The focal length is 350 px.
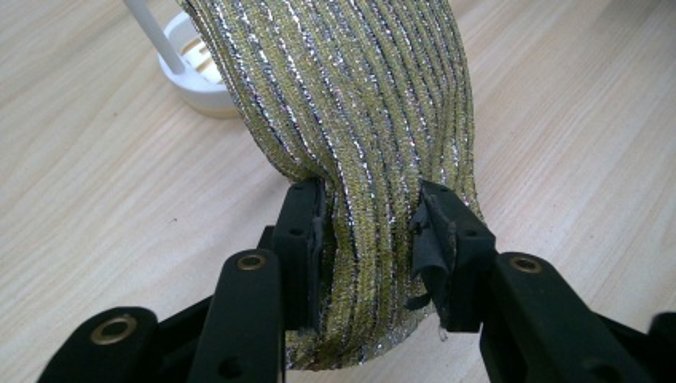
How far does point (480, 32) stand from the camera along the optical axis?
0.739 feet

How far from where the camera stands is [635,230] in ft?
0.593

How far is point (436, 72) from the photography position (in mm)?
103

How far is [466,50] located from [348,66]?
16.4cm

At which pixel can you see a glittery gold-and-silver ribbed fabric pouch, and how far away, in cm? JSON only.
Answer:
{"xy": [359, 144], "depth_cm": 9.1}

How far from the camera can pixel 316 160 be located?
0.092 metres

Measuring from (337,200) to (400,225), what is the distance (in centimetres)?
1.9

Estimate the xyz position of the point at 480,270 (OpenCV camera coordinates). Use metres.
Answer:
(0.031, 0.017, 0.074)

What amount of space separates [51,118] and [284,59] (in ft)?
0.648

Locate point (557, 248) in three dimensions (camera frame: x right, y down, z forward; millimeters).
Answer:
(115, 30, 178)

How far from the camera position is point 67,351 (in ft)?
0.169

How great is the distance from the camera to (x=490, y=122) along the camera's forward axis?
20.2 centimetres

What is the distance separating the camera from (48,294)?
17.3 cm

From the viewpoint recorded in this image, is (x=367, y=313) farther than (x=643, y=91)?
No

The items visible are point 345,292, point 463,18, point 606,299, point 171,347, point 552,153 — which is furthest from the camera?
point 463,18

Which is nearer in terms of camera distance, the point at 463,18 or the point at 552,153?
the point at 552,153

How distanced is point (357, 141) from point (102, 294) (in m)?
0.163

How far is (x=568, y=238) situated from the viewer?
180mm
